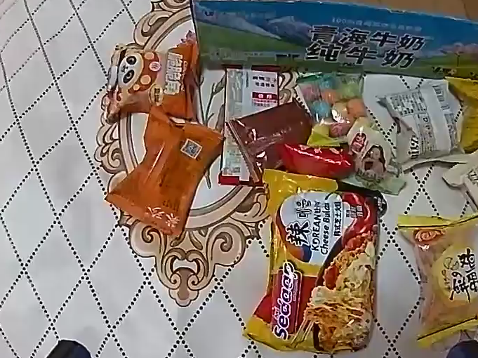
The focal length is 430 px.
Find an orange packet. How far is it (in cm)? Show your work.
Position in the image: (159, 189)
Opposite edges: (141, 220), (190, 122)
Span in pixels = sqrt((190 - 141)^2 + (220 - 122)^2) = 110 px
Real span ≈ 10.9 cm
Depth = focal length * real span / span in pixels = 430 * 10.9 / 110 = 42.6 cm
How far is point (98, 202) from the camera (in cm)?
41.3
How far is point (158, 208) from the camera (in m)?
0.410
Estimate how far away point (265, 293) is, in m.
0.407
